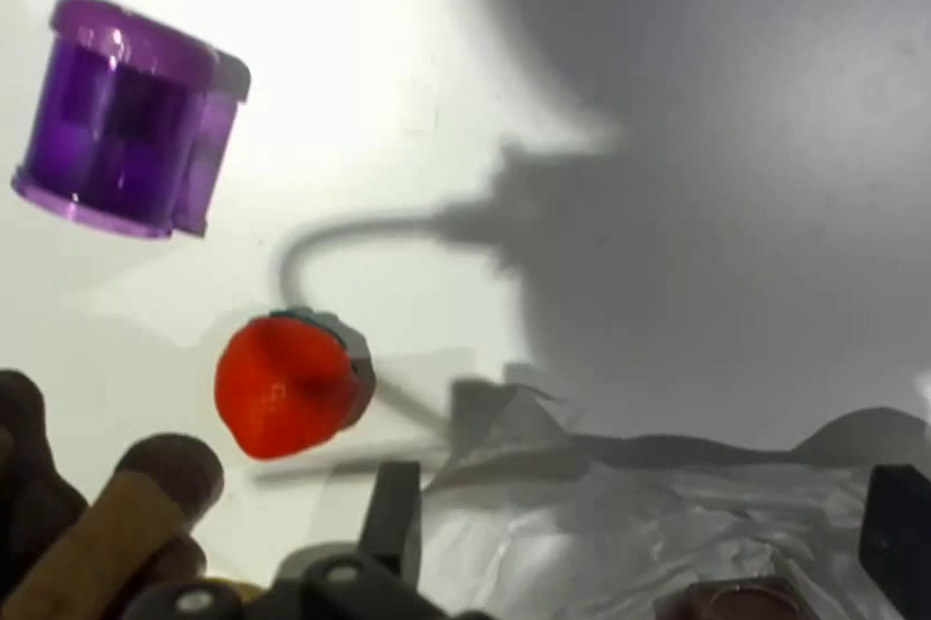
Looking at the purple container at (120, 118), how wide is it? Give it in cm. ~5.7 centimetres.
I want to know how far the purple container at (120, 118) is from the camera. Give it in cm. ~23.5 centimetres.
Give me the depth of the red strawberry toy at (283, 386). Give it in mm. ~261 millimetres.
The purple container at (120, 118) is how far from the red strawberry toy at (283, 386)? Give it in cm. ~9.0 centimetres.
